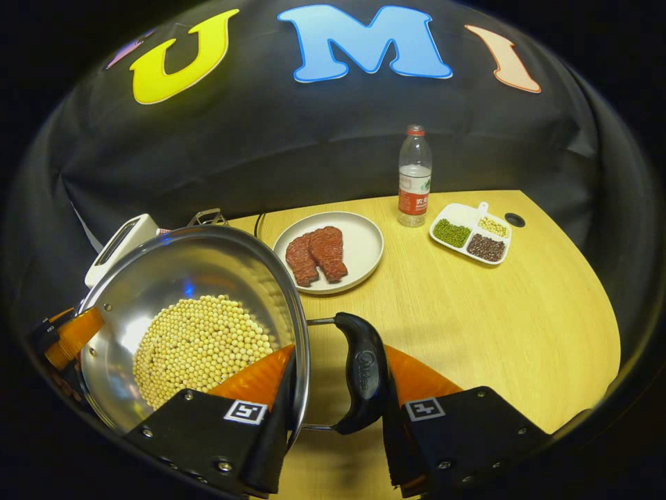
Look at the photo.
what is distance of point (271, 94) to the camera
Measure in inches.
Roughly 14.0 inches.

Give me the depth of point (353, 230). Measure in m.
Roughly 0.463 meters.

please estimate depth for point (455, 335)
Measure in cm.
Close to 26.1 centimeters.

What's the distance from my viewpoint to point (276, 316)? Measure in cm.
I'd say 16.3 centimeters.

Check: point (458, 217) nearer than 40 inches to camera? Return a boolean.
true

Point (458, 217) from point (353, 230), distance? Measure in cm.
That's roughly 23.9 centimeters.

